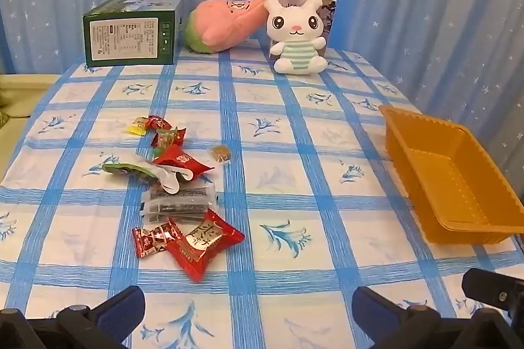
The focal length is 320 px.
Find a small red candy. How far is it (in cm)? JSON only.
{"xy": [192, 251], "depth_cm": 30.1}
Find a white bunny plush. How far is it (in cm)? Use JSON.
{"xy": [293, 26], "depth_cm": 58.0}
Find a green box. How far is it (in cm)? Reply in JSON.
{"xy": [133, 28], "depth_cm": 54.9}
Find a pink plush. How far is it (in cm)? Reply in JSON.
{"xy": [218, 24], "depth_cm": 61.7}
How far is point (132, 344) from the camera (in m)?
0.253
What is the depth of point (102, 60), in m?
0.588
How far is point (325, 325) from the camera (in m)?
0.289
